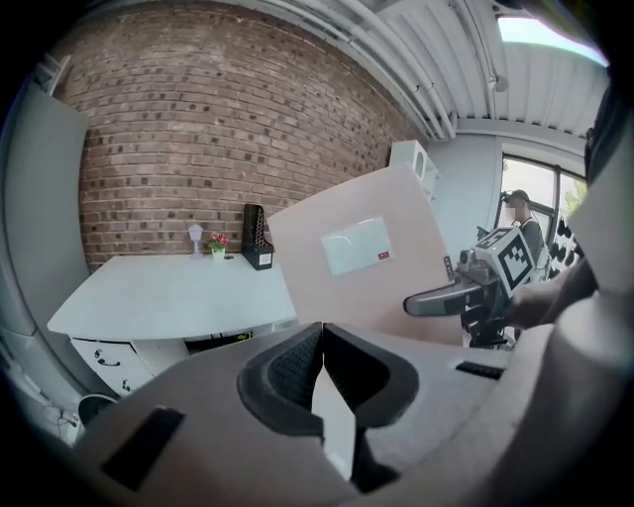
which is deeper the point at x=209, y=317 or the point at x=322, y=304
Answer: the point at x=209, y=317
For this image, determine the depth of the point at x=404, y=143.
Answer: 44.4in
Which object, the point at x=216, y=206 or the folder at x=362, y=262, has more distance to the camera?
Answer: the point at x=216, y=206
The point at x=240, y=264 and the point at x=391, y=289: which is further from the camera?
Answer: the point at x=240, y=264
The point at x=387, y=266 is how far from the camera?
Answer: 7.2in
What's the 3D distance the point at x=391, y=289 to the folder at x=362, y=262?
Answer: 2.1in
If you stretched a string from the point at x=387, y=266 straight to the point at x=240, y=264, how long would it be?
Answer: 29.8in
